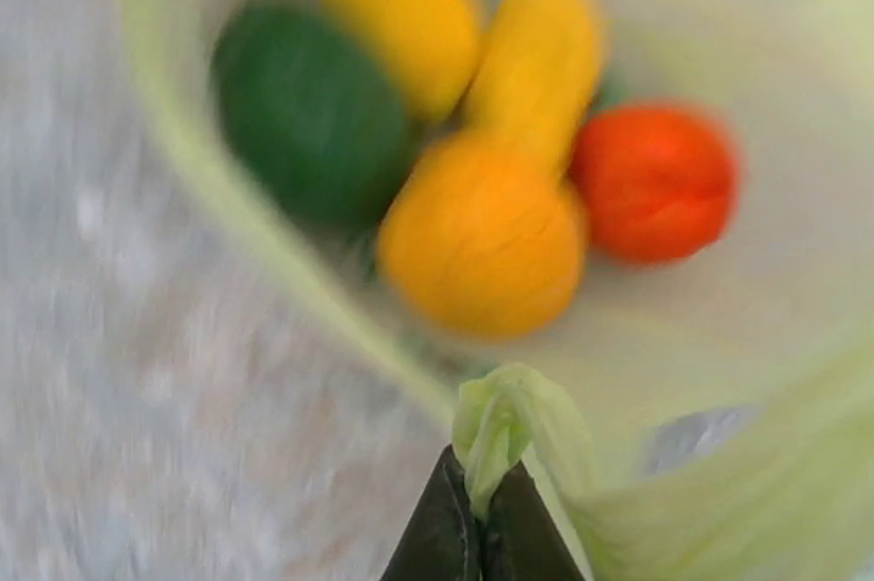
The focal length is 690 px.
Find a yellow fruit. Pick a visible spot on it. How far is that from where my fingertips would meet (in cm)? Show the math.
Where the fingertips would meet: pixel (480, 480), depth ≈ 9.5 cm
Yellow fruit: pixel (484, 237), depth ≈ 22.7 cm
Forward = object depth − fingertip depth = 22.7 − 9.5 = 13.2 cm
Right of the fingertips ≈ 0.4 cm
Down from the fingertips ≈ -3.2 cm
Total distance = √(forward² + right² + down²) = √(13.2² + 0.4² + (-3.2)²) = 13.6 cm
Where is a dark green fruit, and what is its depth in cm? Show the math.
Pixel: (316, 123)
Edge pixels: (222, 30), (391, 198)
Apparent size = √((391 − 222)² + (198 − 30)²) = 238 px
Actual size ≈ 8.4 cm
Depth = focal length × actual size / apparent size = 690 × 8.4 / 238 = 24.4 cm
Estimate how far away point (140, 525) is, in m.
0.20
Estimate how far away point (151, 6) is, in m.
0.28
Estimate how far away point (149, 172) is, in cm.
25.1
